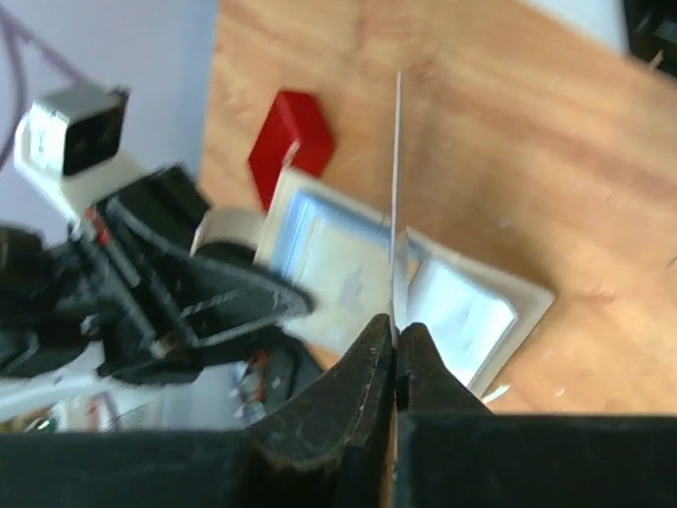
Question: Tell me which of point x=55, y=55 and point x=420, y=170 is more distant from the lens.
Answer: Point x=55, y=55.

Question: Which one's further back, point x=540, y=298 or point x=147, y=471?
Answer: Point x=540, y=298.

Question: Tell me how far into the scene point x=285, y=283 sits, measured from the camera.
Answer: 330 mm.

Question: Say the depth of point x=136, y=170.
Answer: 366 mm.

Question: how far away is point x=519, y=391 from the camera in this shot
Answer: 323 mm.

